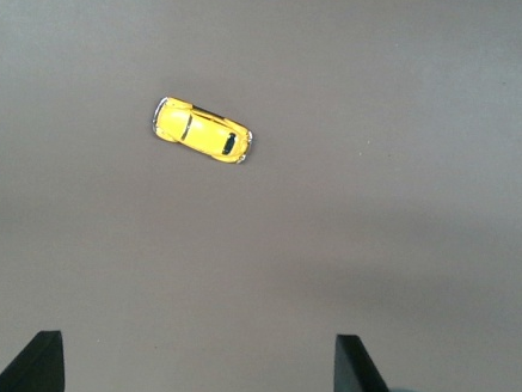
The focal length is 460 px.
By how much should the gripper move forward to bring its tips level with the yellow car at (213,135) in cm? Digits only.
35.4
Is the pointing axis of your fingers within 3cm of the yellow car at (213,135)?
No.
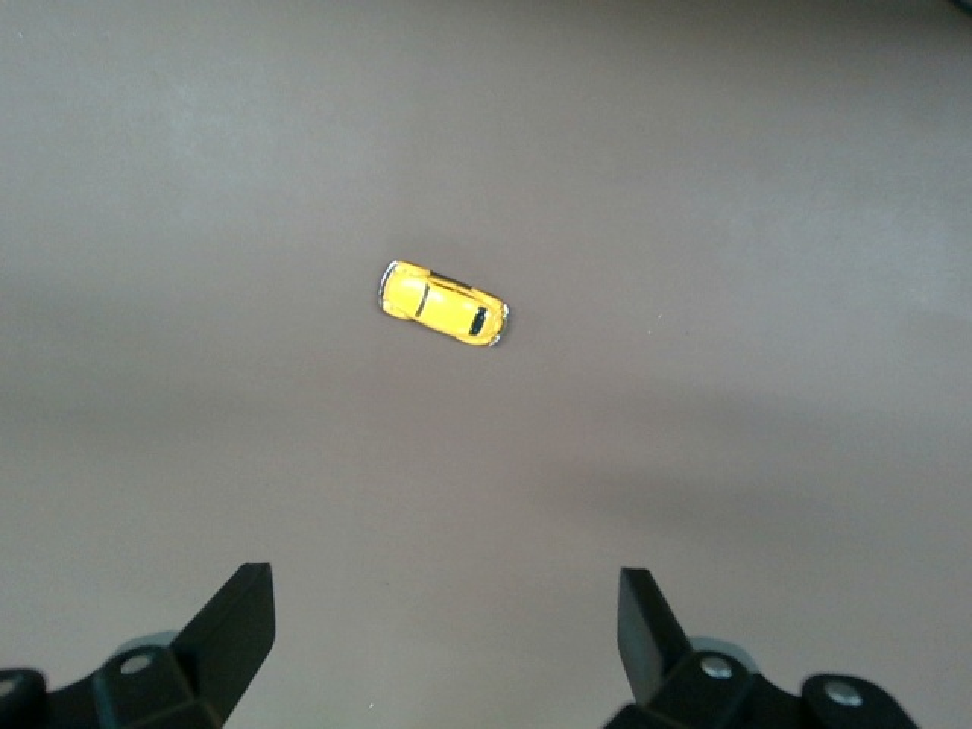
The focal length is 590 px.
By how much should the gripper move forward to bring its tips level with the yellow car at (450,307) in cm? Digits only.
34.0
Is the pointing axis of your fingers within 3cm of the yellow car at (450,307)?
No.
